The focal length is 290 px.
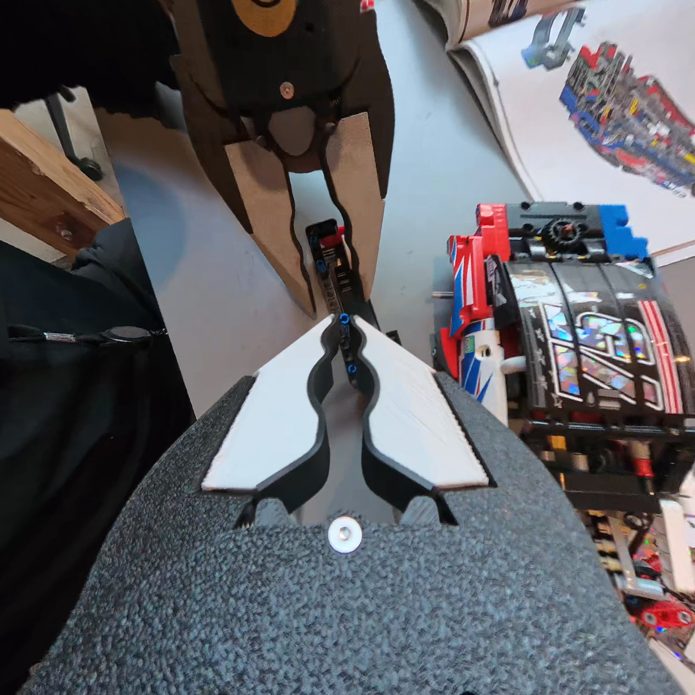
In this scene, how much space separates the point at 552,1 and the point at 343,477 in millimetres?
443

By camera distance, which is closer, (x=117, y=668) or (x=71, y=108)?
(x=117, y=668)

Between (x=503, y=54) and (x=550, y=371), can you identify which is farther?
(x=503, y=54)

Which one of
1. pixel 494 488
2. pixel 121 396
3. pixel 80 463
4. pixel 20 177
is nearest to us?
pixel 494 488

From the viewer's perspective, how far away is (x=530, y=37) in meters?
0.25

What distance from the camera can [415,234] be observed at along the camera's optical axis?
23.8 centimetres

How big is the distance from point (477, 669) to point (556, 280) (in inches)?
6.68

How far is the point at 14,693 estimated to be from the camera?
0.22m

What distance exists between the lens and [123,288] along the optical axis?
0.35 meters

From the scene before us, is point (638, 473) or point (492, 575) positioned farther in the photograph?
point (638, 473)

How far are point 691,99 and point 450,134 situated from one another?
20.2cm

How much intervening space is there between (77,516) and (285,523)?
0.24 metres

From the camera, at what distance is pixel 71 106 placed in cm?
123.4

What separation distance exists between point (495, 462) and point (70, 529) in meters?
0.28

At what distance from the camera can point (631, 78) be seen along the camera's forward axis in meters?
0.25

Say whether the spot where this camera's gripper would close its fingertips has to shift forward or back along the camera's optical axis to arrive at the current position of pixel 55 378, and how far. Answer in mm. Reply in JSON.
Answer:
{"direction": "forward", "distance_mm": 49}

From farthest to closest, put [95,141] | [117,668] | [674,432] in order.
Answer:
[95,141] > [674,432] > [117,668]

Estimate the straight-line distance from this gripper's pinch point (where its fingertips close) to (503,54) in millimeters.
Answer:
286

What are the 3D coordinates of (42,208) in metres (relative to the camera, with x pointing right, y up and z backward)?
(-0.841, 0.383, -0.803)

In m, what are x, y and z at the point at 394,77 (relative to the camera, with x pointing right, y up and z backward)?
(0.045, 0.260, -0.281)

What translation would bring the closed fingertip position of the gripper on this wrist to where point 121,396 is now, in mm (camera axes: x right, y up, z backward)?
(-181, -53, -80)

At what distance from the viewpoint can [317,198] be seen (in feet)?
0.82

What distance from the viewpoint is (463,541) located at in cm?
5.1

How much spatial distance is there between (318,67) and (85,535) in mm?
324

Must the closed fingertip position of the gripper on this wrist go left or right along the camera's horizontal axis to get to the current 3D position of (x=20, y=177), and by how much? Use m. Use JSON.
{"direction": "left", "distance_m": 0.816}

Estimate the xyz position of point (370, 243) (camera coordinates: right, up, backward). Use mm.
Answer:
(14, 62, -173)

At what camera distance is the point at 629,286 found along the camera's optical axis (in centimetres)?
15.1
